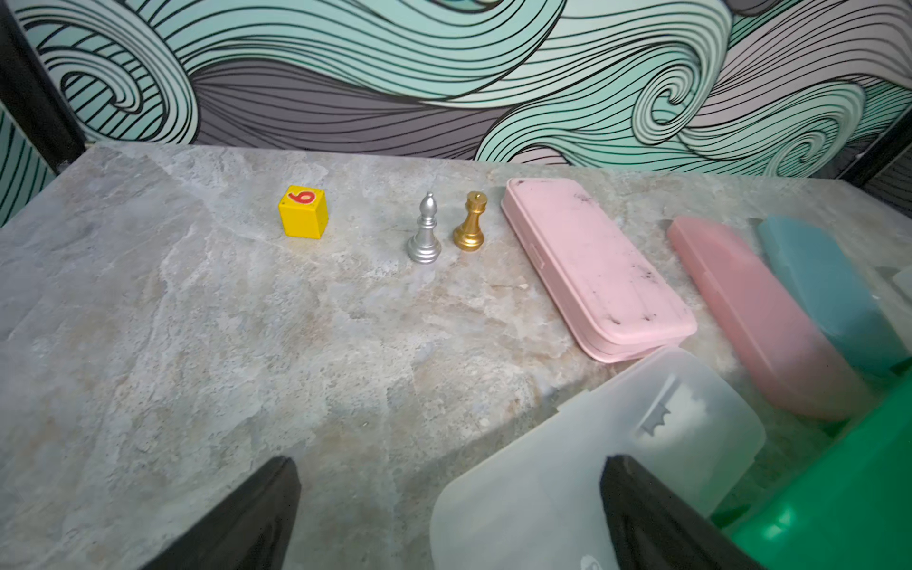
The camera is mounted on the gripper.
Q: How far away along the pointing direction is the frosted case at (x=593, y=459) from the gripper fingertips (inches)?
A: 2.3 in
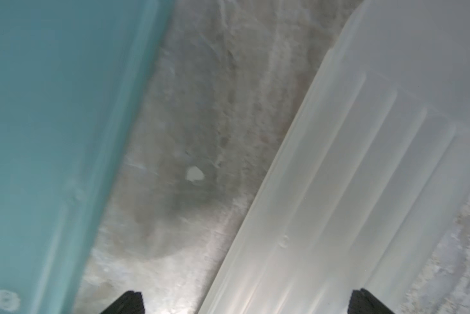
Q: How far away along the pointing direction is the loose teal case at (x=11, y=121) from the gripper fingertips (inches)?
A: 1.2 in
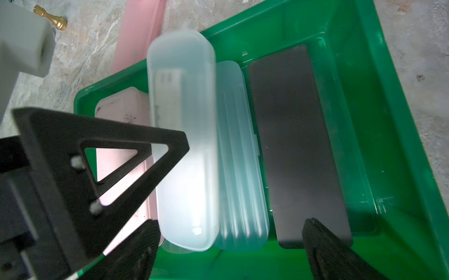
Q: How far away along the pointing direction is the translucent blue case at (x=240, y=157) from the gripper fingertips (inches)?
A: 3.8 in
